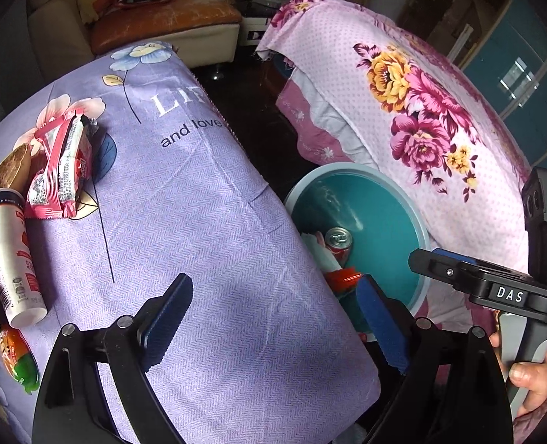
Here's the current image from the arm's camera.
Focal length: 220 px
I'm trying to figure out if the surface at (215, 127) or the lilac table at (207, 218) is closer to the camera. Which? lilac table at (207, 218)
What's the distance between the surface at (461, 252) and the lilac table at (207, 218) (inches)? A rough figure will do. Digits only. 17
Determine the distance from the surface at (165, 303) to the surface at (418, 252). In inches, please. A rough figure will do. Digits only. 7
Straight-line distance, the surface at (215, 127) to the surface at (130, 185) (inches)? A rough figure will do. Digits only. 4
Distance of the surface at (422, 170) relative to the surface at (354, 205) (inches)? A rough figure will do. Digits only. 6
